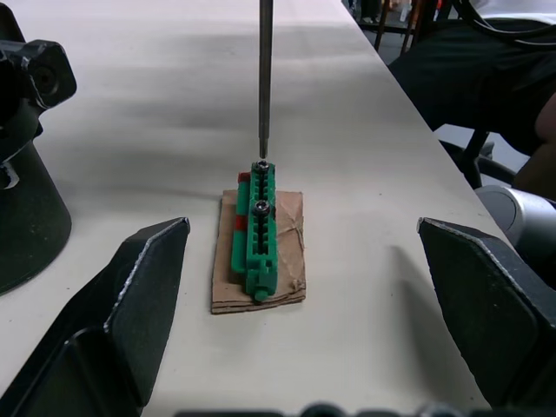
- Measure the green screw block located at 254,247 to the small screw located at 261,208, straight line.
[A] 0.024 metres
[B] 0.012 metres
- [B] 0.012 metres
